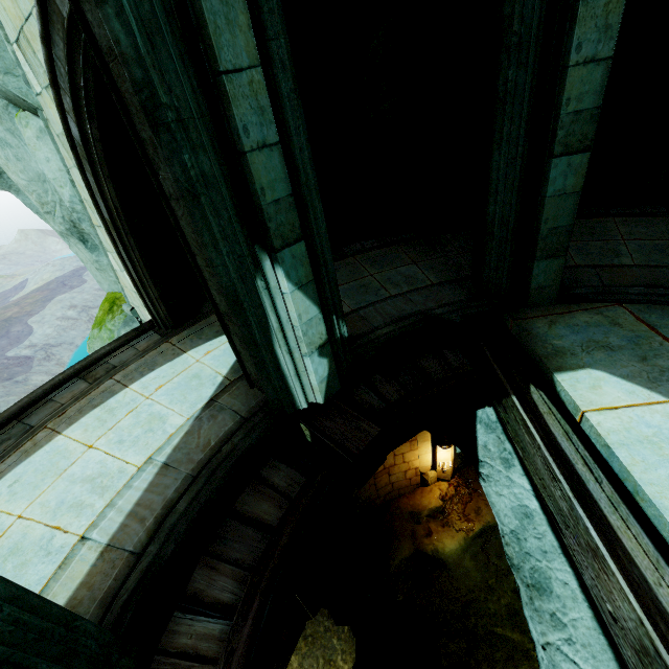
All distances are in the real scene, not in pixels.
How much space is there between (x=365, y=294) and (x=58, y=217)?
618cm

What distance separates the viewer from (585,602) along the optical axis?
11.4 feet

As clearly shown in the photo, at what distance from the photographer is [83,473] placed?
3766mm

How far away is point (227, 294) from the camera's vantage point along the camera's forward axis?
117 inches

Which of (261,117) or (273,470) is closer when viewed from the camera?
(261,117)

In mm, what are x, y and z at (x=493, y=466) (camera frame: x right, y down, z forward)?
(2336, 1938, 4902)

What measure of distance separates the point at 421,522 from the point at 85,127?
44.0ft

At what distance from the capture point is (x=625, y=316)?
4.25 m

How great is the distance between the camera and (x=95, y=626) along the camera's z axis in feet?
7.02

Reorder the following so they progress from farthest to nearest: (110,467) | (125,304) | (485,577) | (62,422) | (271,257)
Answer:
(485,577) → (125,304) → (62,422) → (110,467) → (271,257)

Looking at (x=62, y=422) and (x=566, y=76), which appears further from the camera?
(x=62, y=422)

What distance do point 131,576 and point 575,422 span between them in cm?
428

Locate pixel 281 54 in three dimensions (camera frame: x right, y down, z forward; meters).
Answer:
(-0.41, -2.16, 2.58)

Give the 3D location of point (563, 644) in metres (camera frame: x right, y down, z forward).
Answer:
(2.32, 3.13, 3.38)

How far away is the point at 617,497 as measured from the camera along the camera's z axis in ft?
9.15

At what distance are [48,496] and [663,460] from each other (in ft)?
19.4

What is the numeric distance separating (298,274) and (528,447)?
304 centimetres

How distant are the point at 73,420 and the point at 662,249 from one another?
9000 mm

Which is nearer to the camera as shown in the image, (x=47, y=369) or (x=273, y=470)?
(x=273, y=470)

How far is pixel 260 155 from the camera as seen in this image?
252 cm

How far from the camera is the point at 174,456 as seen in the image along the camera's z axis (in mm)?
3713

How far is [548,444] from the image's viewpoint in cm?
326

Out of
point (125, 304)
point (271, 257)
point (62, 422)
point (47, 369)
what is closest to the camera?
point (271, 257)
